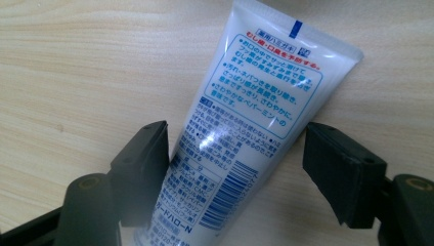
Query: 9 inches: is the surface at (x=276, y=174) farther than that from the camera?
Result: No
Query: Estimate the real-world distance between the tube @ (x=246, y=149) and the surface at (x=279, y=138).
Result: Approximately 0.6 inches
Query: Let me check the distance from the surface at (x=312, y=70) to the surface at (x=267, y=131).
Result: Approximately 1.3 inches
